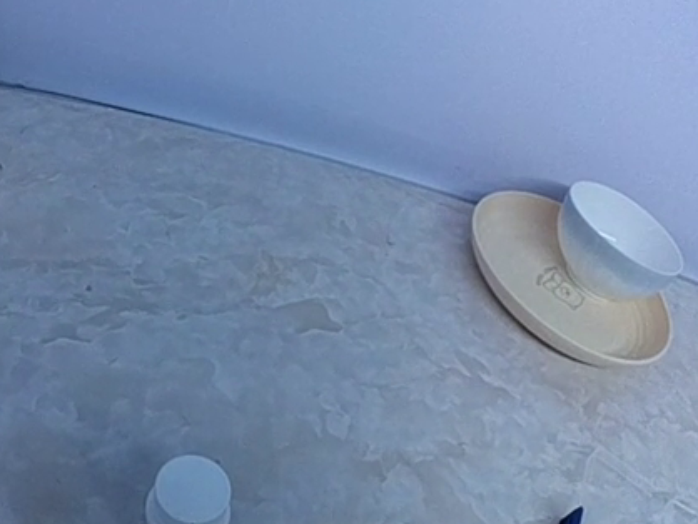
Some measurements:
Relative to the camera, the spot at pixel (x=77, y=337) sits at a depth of 296mm.
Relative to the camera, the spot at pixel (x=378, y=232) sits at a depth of 457mm.
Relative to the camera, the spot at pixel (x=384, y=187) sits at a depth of 510mm.
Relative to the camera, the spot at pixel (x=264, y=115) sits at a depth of 524mm.
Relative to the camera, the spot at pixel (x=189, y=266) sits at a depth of 365mm.
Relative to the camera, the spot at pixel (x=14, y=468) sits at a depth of 229mm.
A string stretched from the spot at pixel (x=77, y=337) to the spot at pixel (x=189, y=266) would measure 91mm.
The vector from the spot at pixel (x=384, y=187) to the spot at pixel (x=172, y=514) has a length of 369mm.
